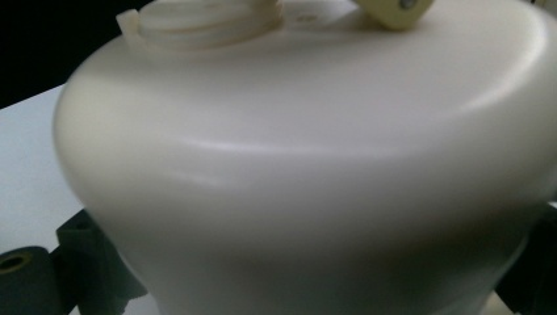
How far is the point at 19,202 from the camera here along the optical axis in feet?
0.642

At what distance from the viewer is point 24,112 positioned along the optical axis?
1.019 feet

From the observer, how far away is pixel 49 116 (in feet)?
0.974

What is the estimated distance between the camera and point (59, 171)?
220 mm

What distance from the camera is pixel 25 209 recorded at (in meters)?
0.190

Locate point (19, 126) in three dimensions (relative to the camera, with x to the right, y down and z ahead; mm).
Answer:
(-260, -31, 284)

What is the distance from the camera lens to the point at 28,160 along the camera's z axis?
0.235m

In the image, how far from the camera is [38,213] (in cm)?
18.6

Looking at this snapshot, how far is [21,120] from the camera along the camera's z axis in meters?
0.296

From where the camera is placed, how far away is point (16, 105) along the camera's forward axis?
1.070ft
